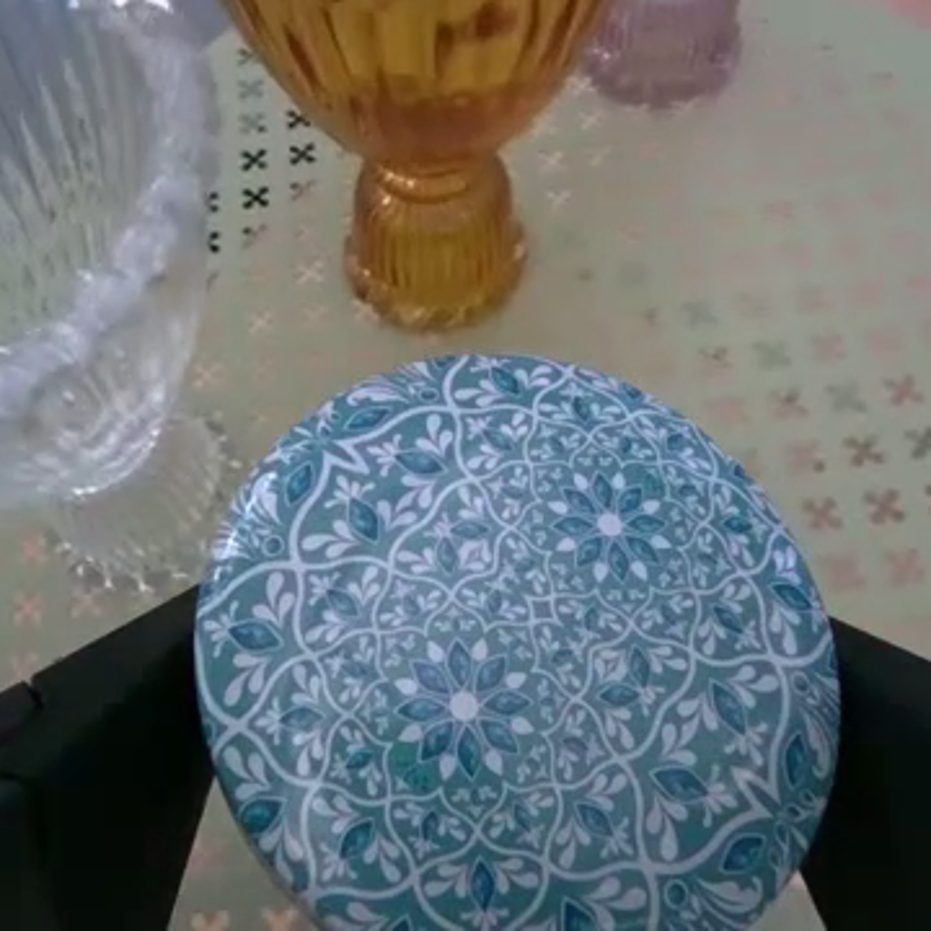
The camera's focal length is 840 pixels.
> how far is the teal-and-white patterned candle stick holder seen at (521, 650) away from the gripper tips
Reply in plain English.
Straight-line range from the fingertips to the teal-and-white patterned candle stick holder seen at (521, 650): 3.5 cm.
